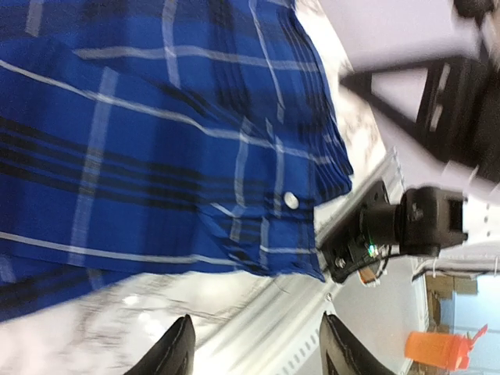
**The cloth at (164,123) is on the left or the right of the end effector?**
left

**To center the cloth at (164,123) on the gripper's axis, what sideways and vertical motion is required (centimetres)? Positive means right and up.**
-6.9, 5.7

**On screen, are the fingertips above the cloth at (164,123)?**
no

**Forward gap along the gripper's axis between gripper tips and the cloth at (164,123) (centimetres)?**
12.7

